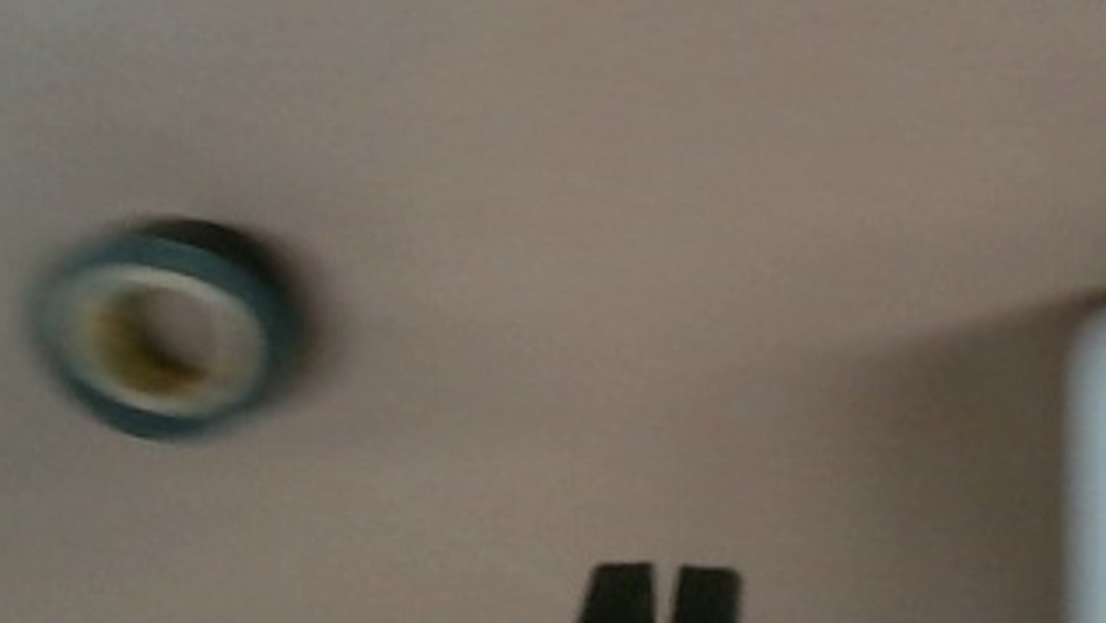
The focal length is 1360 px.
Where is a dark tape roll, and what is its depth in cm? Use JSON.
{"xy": [166, 330], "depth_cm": 31.5}
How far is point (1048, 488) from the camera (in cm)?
32.9
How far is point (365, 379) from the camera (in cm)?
32.0
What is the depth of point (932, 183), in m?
0.310
